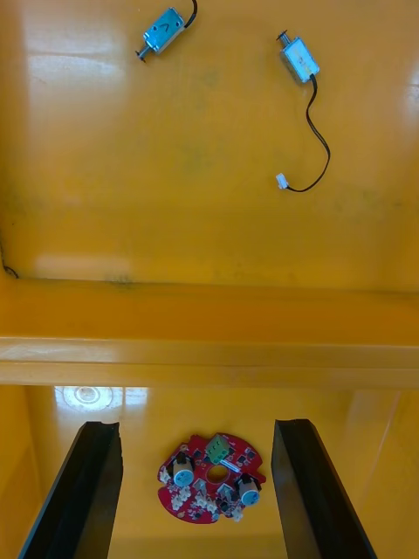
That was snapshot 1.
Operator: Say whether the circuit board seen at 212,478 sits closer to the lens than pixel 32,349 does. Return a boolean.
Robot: false
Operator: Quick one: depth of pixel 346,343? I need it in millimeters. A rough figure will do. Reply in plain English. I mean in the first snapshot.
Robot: Pixel 346,343 sits 185 mm from the camera.
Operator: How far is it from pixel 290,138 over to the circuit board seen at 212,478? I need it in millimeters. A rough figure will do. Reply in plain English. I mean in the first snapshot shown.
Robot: The segment joining pixel 290,138 and the circuit board seen at 212,478 has a length of 276 mm.
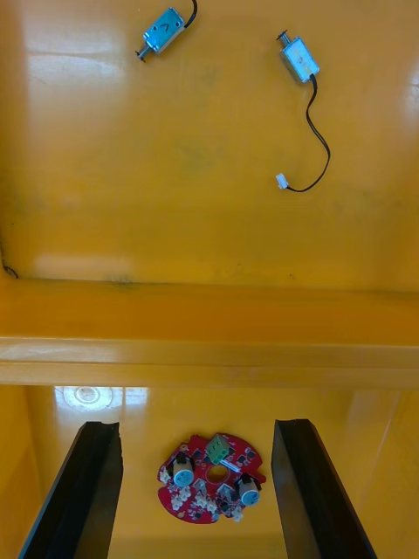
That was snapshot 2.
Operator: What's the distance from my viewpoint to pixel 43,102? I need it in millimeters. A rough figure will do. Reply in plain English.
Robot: The camera sees pixel 43,102 at a depth of 192 mm.
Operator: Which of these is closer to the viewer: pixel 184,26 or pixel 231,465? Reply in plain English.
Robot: Between pixel 184,26 and pixel 231,465, the one closer to the camera is pixel 184,26.
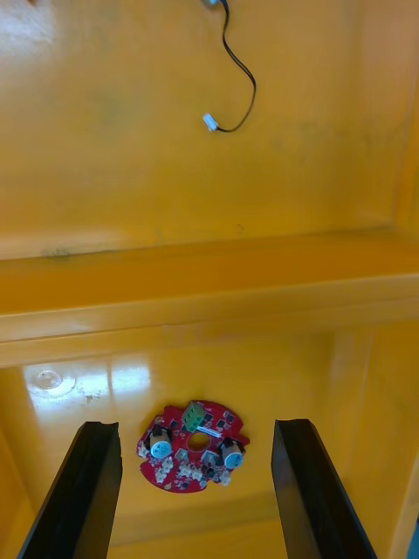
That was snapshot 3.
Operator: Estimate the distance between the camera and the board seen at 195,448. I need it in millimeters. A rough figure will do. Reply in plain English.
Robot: As far as I can tell, the board seen at 195,448 is 288 mm from the camera.
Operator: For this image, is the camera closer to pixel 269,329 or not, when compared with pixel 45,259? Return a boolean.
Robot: true
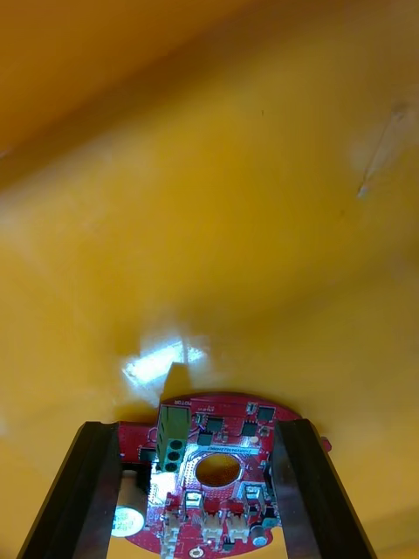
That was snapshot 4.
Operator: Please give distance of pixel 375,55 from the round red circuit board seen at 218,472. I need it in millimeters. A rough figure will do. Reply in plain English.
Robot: distance from pixel 375,55 to the round red circuit board seen at 218,472 is roughly 146 mm
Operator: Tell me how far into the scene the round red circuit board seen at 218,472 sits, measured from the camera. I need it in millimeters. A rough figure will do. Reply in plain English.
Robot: The round red circuit board seen at 218,472 sits 137 mm from the camera.
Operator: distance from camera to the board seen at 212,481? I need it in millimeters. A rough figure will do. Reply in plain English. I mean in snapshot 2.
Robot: Relative to the camera, the board seen at 212,481 sits at a depth of 293 mm.
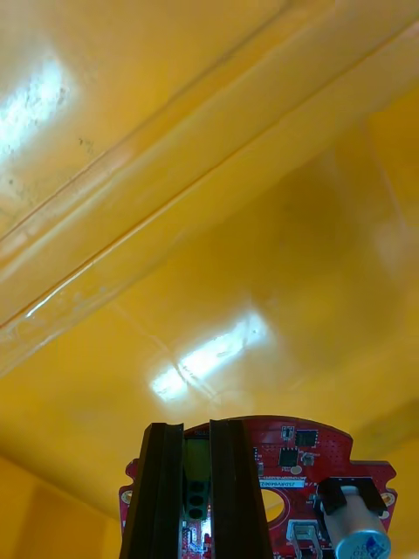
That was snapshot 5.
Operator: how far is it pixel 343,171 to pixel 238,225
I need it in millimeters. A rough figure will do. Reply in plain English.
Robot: A string stretched from pixel 343,171 to pixel 238,225 would measure 58 mm.
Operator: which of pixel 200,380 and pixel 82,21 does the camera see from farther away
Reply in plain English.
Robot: Between pixel 200,380 and pixel 82,21, the more distant from the lens is pixel 200,380.
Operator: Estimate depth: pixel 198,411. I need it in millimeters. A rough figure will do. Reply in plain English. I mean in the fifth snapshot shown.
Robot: Looking through the camera, pixel 198,411 is about 237 mm away.
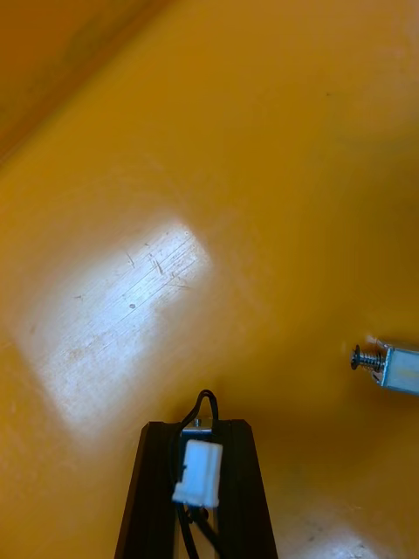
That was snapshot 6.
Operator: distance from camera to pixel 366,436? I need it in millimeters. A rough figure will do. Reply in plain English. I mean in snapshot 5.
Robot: In camera coordinates, pixel 366,436 has a depth of 269 mm.
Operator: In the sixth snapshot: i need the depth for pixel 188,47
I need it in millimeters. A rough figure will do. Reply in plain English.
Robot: Pixel 188,47 appears at a camera distance of 106 mm.
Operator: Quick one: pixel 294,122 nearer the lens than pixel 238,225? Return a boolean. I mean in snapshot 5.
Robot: true
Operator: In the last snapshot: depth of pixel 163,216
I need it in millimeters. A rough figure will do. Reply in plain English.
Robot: The range from the camera to pixel 163,216 is 108 mm.
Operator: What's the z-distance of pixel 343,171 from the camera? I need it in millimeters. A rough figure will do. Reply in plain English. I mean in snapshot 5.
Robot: The range from the camera to pixel 343,171 is 170 mm.
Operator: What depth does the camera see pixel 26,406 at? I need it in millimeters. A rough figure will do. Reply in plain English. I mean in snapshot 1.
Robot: The estimated depth of pixel 26,406 from the camera is 265 mm.
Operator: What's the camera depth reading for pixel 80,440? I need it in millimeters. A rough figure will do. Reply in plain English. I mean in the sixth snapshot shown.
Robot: Pixel 80,440 appears at a camera distance of 115 mm.
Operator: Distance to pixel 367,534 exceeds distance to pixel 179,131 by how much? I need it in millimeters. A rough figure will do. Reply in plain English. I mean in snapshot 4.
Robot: Behind pixel 179,131, at a greater camera distance, sits pixel 367,534, by 102 mm.
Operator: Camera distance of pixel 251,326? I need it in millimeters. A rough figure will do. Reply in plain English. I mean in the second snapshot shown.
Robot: Pixel 251,326 sits 195 mm from the camera.
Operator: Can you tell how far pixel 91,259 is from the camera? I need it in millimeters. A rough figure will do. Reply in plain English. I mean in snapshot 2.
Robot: The camera sees pixel 91,259 at a depth of 226 mm.
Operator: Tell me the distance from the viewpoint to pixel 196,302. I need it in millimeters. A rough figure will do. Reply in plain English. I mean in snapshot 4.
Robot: Pixel 196,302 sits 105 mm from the camera.
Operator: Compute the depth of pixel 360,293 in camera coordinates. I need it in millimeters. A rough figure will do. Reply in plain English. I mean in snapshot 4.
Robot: Measured from the camera, pixel 360,293 is 106 mm away.
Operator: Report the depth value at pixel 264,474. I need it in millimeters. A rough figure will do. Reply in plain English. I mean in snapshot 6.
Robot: The depth of pixel 264,474 is 104 mm.
